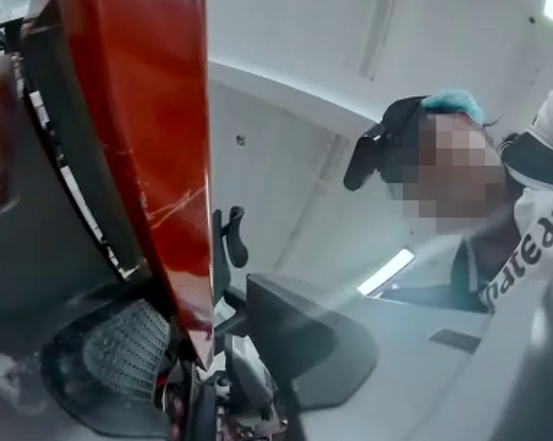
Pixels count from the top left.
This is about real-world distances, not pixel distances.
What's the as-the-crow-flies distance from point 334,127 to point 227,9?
3.10 m
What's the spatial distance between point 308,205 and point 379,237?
1.24 m
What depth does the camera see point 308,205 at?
3.95 m
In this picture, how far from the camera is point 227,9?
2.52 m
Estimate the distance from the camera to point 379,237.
3.46 m
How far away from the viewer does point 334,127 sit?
1.63 m
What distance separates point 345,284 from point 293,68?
3.92 m
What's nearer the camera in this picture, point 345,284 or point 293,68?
point 293,68
